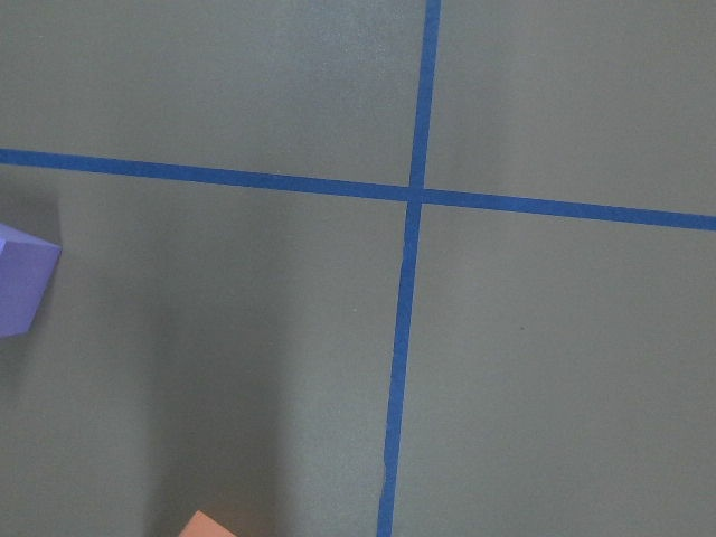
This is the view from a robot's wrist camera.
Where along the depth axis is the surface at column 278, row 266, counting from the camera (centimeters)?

34.6

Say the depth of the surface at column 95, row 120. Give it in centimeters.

34.2

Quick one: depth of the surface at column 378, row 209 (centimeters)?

34.9

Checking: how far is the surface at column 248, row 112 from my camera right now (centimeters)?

34.6

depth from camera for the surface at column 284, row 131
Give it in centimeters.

34.7

